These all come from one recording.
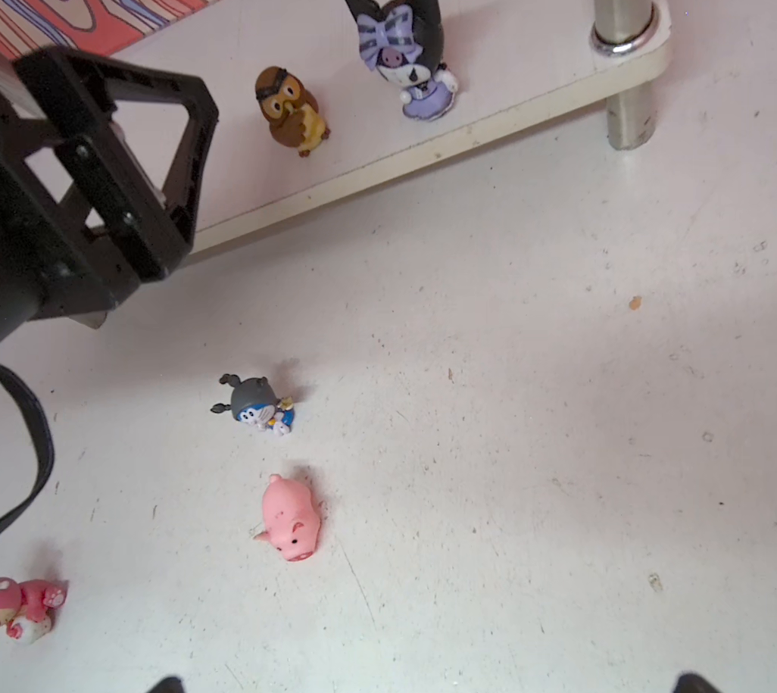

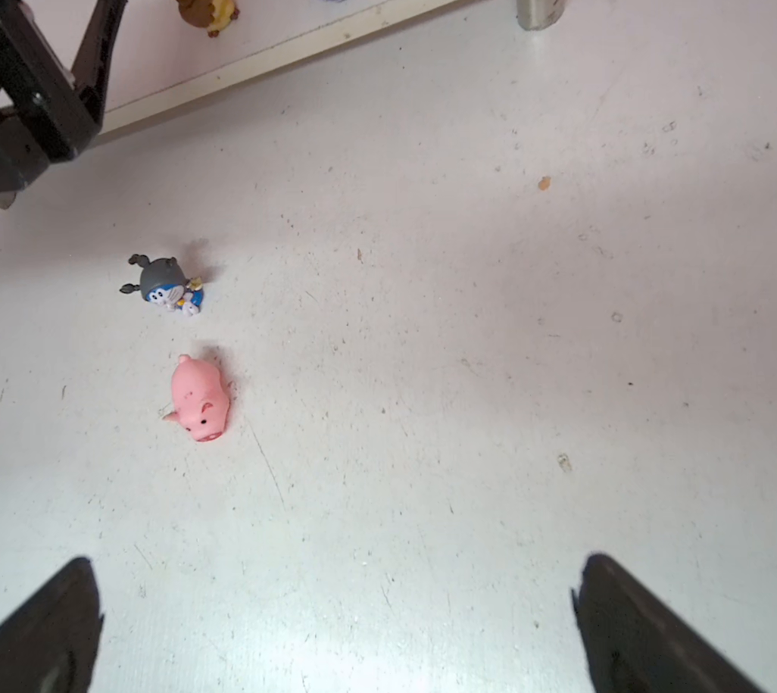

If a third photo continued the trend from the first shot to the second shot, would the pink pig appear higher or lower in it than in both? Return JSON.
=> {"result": "higher"}
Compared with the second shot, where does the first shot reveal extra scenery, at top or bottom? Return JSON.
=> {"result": "top"}
